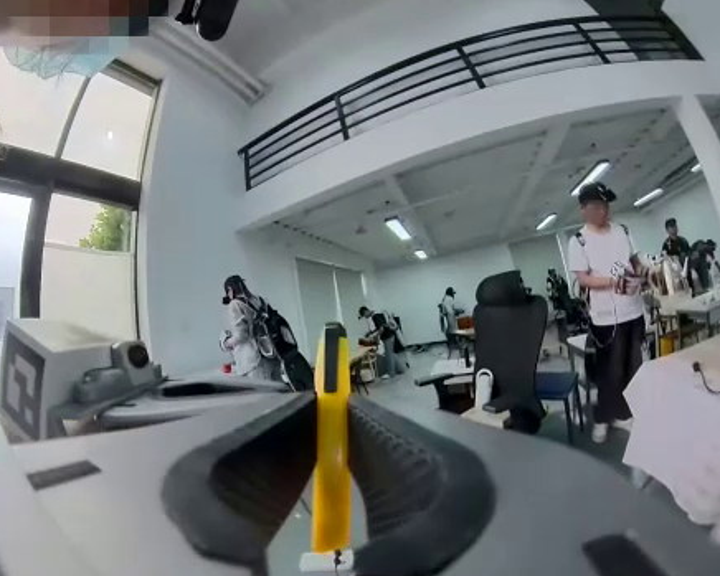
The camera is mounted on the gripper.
estimated depth of the spot at pixel (497, 344) = 1.29 meters
the spot at pixel (303, 174) camera depth = 2.58 meters
3D dist the spot at pixel (306, 203) to the spot at pixel (403, 94) = 1.69 meters
sensor-to-spot at pixel (403, 94) distance = 2.35 meters
